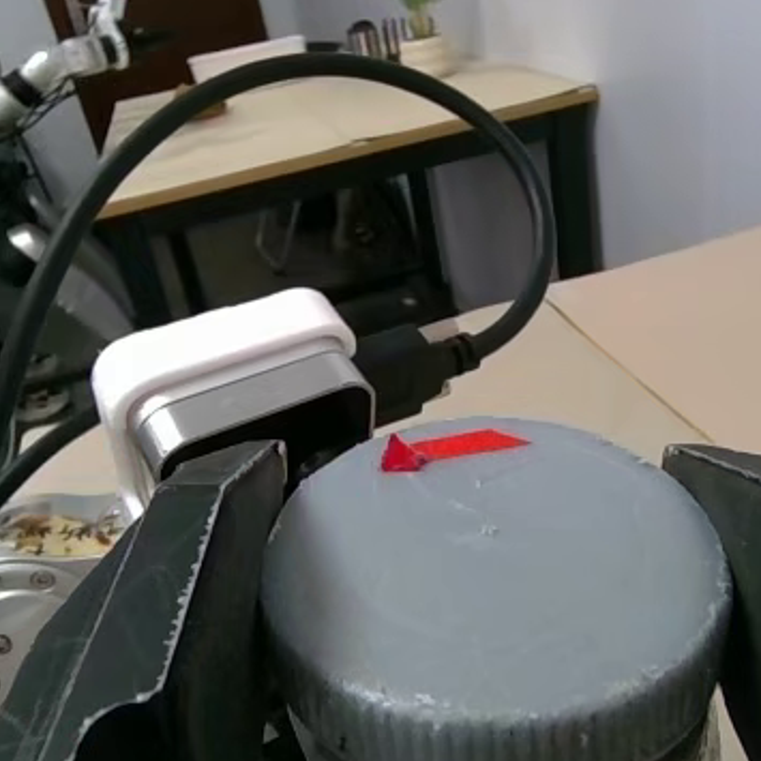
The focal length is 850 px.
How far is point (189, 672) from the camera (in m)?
0.06
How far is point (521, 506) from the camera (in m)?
0.09
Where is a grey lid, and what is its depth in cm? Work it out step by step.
Location: (502, 620)
Edges: (266, 608), (729, 598)
Span in the image = sqrt((729 - 266)^2 + (608 - 598)^2) = 463 px
True span: about 4.4 cm
Distance from the camera = focal length * true span / span in the image = 850 * 4.4 / 463 = 8.1 cm
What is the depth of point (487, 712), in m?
0.07
